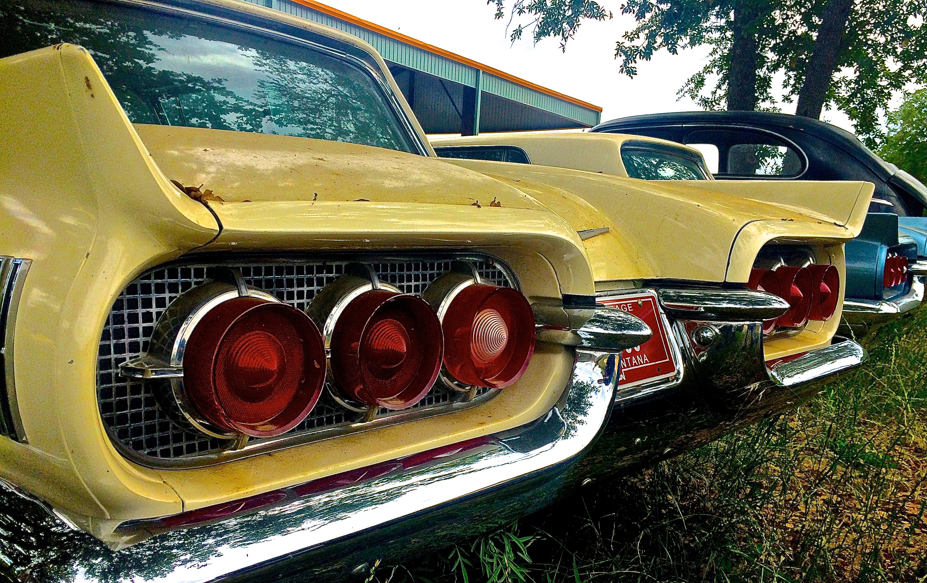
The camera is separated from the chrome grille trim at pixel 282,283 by 1.1 m.
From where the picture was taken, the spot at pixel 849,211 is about 1.9 m away.
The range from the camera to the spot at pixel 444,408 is 1.2 m.
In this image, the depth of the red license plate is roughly 1.5 m.
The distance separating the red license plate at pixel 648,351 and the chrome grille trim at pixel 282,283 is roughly 0.7 m.
